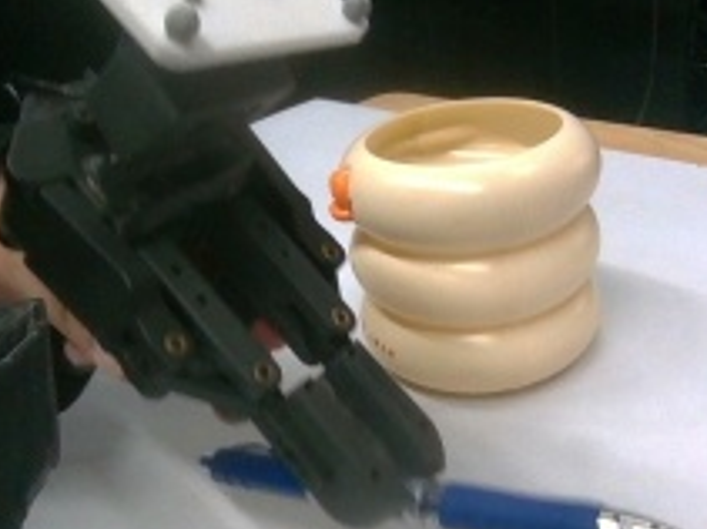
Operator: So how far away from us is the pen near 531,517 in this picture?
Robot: 15.8 cm.
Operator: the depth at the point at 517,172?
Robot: 25.4 cm.
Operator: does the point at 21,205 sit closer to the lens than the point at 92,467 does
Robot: Yes.
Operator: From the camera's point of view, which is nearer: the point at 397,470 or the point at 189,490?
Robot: The point at 397,470.
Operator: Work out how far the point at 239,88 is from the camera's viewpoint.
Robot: 17.4 cm.
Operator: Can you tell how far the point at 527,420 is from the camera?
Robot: 28.2 cm.
